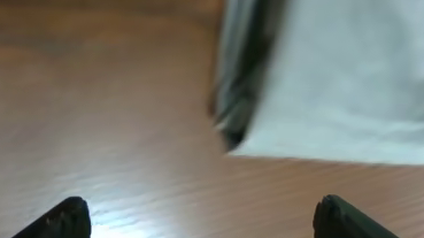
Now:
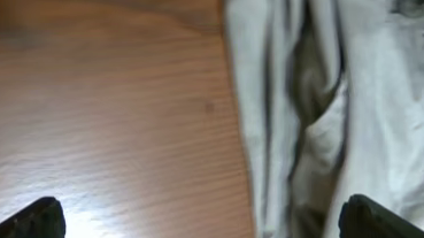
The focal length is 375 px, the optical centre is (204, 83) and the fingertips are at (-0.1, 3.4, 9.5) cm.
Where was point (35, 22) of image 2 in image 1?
[65, 31]
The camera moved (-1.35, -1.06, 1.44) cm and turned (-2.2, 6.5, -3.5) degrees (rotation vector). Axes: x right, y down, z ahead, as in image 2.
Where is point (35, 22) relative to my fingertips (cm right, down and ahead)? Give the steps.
Match in image 1: (65, 31)
Lens distortion: small
Corrected for the turn = (65, 31) rotated by (2.2, -6.5, 3.5) degrees = (17, 3)
Shift in y = 3 - 22 = -19 px
Pixels from centre = 3 - 83 = -80 px
Depth = (focal length * move down - pixels from centre * move ahead) / shift = (375 * (-1.06) - (-80) * 1.44) / (-19) = (-397.5 - (-115.2)) / (-19) = -282.3 / (-19) = 14.9 cm
Right of the camera = (x - centre x) * depth / focal length = (35 - 204) * 14.9 / 375 = -6.7 cm
Down from the camera = (y - centre y) * depth / focal length = (22 - 83) * 14.9 / 375 = -2.4 cm
Offset = (right, down, depth) - fingertips = (-6.7, -2.4, 14.9) - (-0.1, 3.4, 9.5) = (-6.6, -5.8, 5.4) cm
Would closing now pinch that exact spot? no
